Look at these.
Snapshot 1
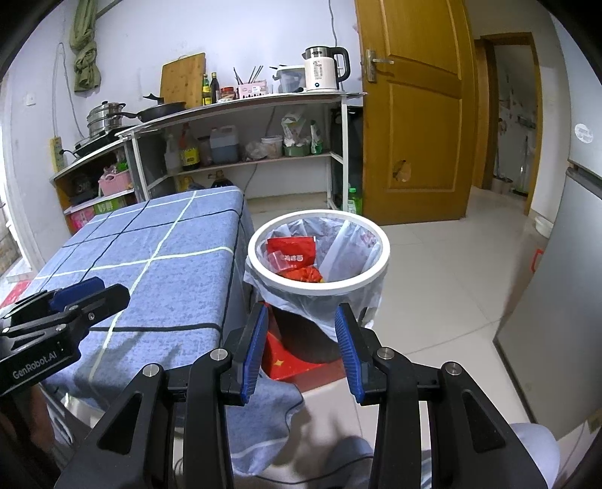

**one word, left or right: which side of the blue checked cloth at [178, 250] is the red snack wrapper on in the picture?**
right

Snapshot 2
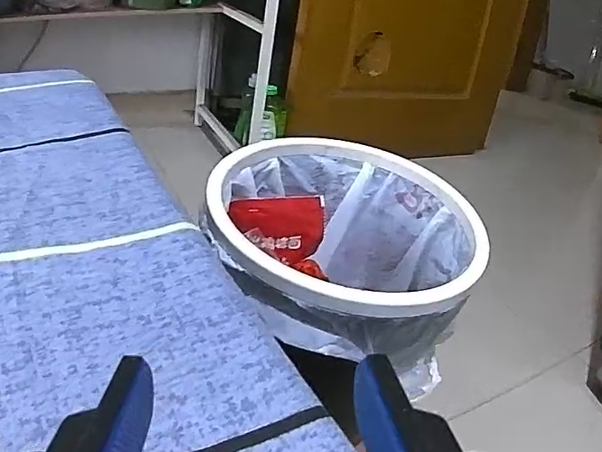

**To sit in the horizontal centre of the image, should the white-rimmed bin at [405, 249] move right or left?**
left

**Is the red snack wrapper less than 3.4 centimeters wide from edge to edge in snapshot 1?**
Nope

